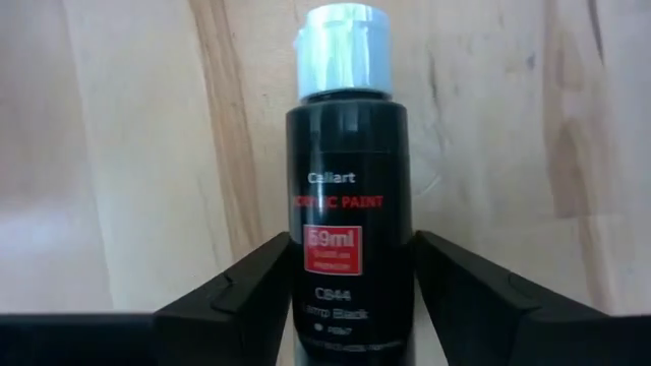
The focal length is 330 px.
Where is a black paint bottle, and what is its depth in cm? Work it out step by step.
Position in the image: (347, 123)
Opposite edges: (289, 188), (409, 183)
Span in the image = √((409 - 289)² + (188 - 183)²) = 120 px
True span ≈ 3.1 cm
Depth = focal length · true span / span in the image = 330 · 3.1 / 120 = 8.5 cm
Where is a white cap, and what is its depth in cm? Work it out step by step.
Position in the image: (342, 45)
Opposite edges: (296, 52), (390, 47)
Span in the image = √((390 - 296)² + (52 - 47)²) = 94 px
True span ≈ 2.5 cm
Depth = focal length · true span / span in the image = 330 · 2.5 / 94 = 8.8 cm
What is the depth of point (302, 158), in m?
0.083
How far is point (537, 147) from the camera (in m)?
0.101
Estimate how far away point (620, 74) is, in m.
0.100
